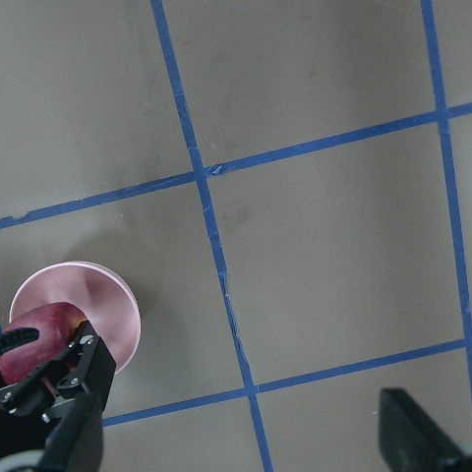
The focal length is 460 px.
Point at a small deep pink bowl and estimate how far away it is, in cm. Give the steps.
Location: (88, 285)
Edge pixels: (27, 279), (139, 333)
Apparent size = √((139 − 27)² + (333 − 279)²) = 124 px
Physical size ≈ 11.7 cm
Distance from the camera = focal length × physical size / apparent size = 460 × 11.7 / 124 = 43.4 cm
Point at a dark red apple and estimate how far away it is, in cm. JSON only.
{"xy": [56, 320], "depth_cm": 35.5}
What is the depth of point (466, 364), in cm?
48.4
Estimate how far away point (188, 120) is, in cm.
43.2
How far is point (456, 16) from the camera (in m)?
0.413
